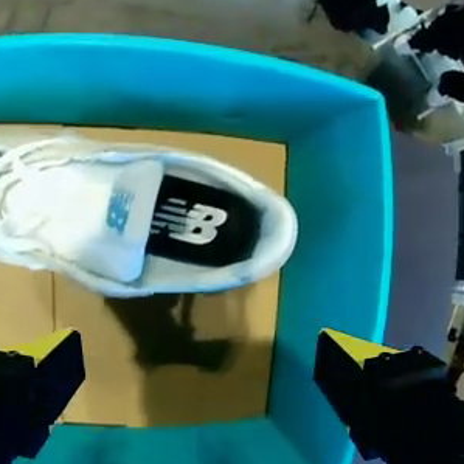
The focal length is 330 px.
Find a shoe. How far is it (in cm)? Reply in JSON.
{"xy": [135, 221], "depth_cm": 15.8}
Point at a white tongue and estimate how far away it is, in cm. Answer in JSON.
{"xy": [101, 230], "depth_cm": 16.0}
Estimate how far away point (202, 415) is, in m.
0.283
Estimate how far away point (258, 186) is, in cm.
19.7
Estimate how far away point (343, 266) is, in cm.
21.4
